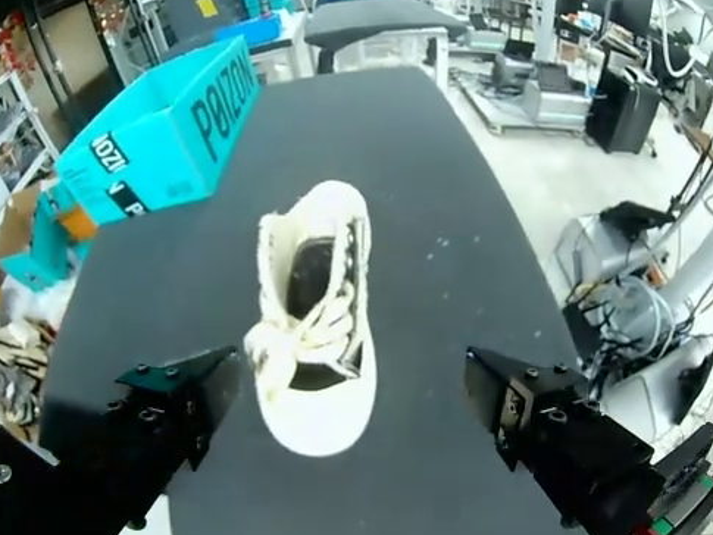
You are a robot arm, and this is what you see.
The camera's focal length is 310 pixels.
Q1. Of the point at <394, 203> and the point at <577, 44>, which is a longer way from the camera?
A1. The point at <577, 44>

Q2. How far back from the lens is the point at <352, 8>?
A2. 1.402 metres

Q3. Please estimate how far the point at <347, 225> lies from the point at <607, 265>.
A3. 0.966 metres

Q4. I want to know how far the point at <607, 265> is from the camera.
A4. 0.754 metres

